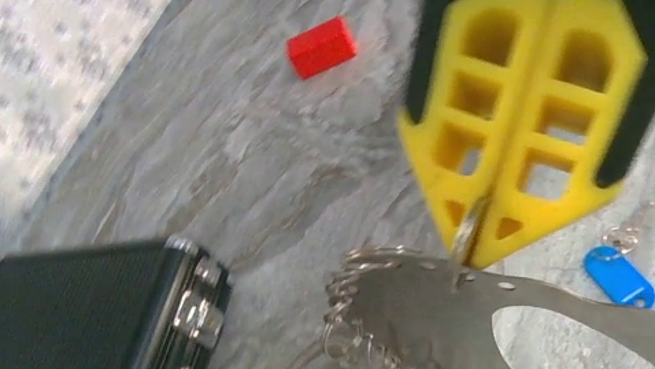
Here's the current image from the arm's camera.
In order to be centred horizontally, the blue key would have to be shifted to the left.
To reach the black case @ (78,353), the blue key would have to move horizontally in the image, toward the left.
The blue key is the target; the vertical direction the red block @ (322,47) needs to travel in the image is down.
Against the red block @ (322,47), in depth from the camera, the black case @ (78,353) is closer.
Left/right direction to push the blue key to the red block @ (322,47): left.
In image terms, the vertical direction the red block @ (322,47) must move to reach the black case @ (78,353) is down.
